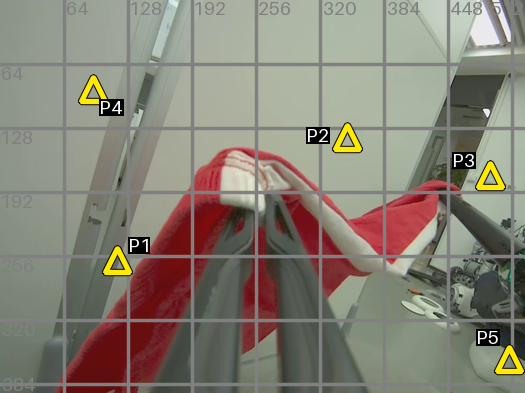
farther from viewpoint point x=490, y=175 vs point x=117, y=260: point x=490, y=175
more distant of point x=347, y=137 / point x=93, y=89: point x=347, y=137
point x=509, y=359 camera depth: 131 centimeters
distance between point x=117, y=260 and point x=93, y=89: 31 centimeters
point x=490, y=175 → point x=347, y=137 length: 342 centimeters
